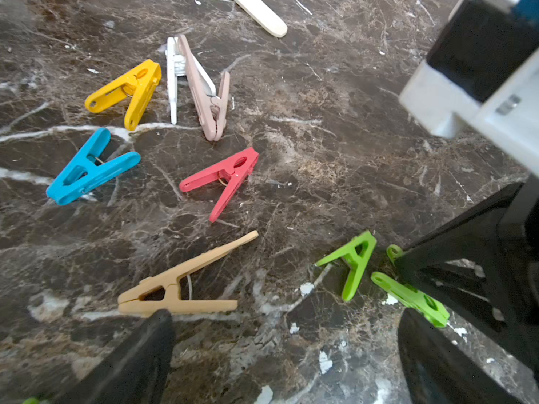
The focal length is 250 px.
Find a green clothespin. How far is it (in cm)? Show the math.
Location: (404, 292)
Edges: (375, 272), (447, 321)
Size in pixels = sqrt((447 - 375)^2 + (321 - 272)^2) = 87 px
Real size ≈ 5.8 cm
Depth = focal length * real size / size in pixels = 250 * 5.8 / 87 = 16.7 cm
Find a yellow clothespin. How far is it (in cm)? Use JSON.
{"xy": [135, 84], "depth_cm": 17.4}
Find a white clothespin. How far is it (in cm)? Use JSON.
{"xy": [174, 57], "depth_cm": 18.9}
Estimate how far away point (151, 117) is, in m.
0.18
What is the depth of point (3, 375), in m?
0.11
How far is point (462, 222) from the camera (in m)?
0.14
